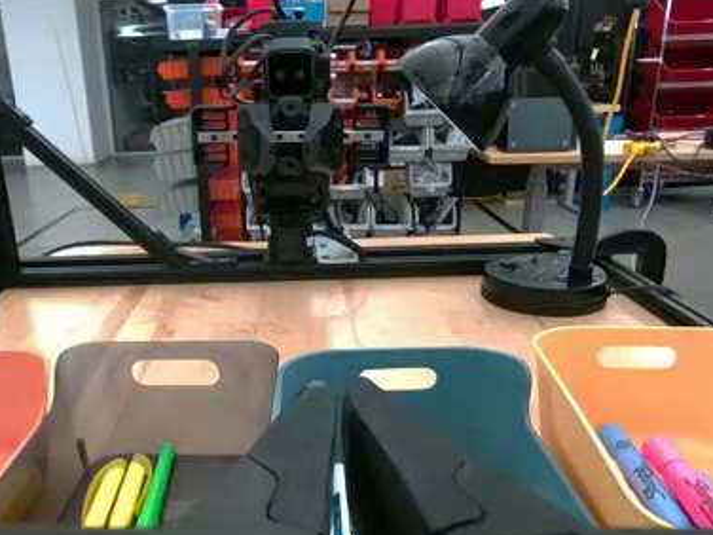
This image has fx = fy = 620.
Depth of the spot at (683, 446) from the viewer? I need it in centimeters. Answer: 41.1 cm.
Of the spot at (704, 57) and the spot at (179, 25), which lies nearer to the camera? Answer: The spot at (179, 25).
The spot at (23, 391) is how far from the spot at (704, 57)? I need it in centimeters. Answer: 413.9 cm.
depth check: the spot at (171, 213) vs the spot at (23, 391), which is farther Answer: The spot at (171, 213).
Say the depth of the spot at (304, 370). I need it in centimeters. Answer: 36.6 cm.
